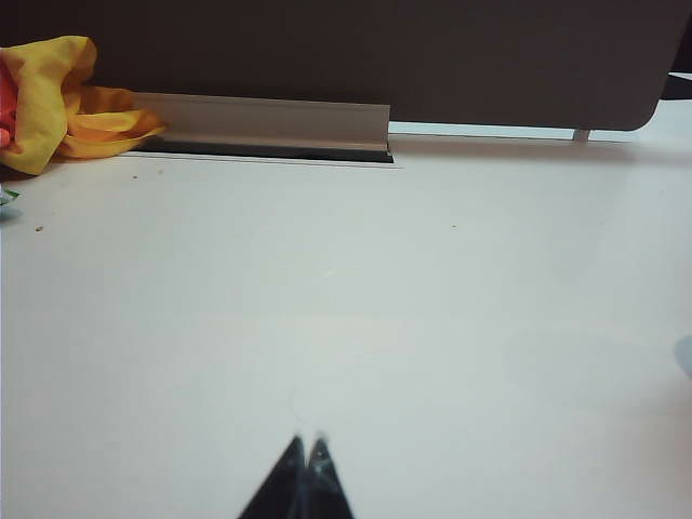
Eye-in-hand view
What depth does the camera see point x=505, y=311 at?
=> about 38.8cm
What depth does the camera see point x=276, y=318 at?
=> about 36.6cm
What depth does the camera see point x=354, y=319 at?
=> about 36.9cm
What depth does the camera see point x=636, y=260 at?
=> about 47.1cm
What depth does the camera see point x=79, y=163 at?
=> about 60.8cm
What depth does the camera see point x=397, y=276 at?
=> about 42.4cm
